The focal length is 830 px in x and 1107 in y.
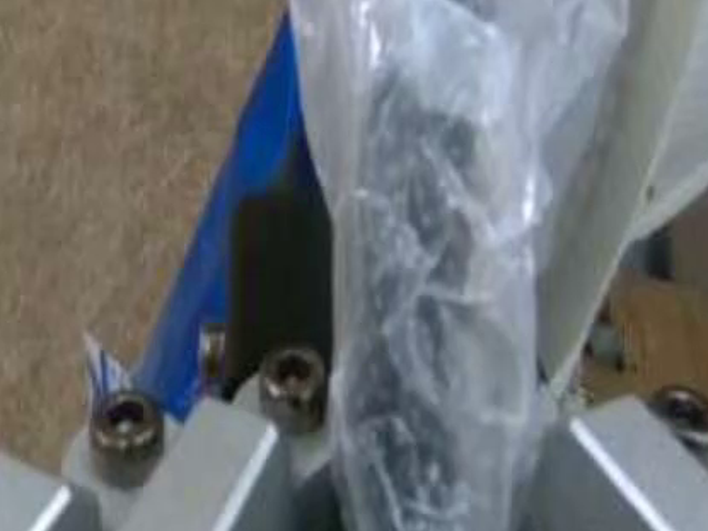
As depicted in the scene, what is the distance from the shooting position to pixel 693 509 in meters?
0.079

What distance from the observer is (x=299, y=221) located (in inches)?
4.85

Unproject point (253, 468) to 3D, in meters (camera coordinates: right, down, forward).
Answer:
(-0.010, 0.015, 0.082)

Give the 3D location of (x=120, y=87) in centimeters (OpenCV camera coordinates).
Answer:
(-11.2, -6.4, 38.9)

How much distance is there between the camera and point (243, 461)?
0.269ft

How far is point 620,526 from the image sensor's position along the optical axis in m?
0.082

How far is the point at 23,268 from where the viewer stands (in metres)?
0.362

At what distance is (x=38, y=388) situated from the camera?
0.353 metres

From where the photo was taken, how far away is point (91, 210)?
37.4cm

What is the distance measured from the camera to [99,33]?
0.392m

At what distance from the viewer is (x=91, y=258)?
0.369 meters

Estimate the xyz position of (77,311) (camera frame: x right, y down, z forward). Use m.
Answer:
(-0.123, 0.015, 0.363)
